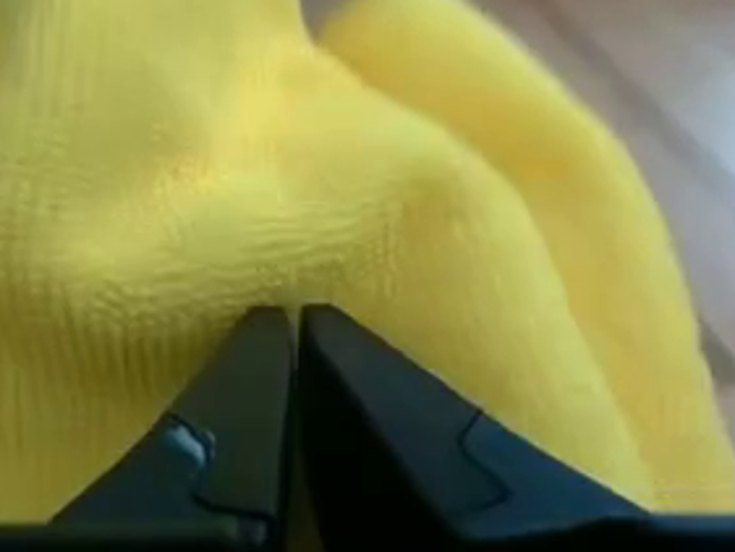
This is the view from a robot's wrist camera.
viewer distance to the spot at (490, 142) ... 14.7 centimeters
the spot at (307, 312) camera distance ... 10.6 centimeters
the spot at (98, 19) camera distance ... 11.0 centimeters
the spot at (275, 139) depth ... 12.1 centimeters
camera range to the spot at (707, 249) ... 27.5 centimeters
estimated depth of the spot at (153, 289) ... 10.3 centimeters
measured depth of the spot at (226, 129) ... 11.8 centimeters
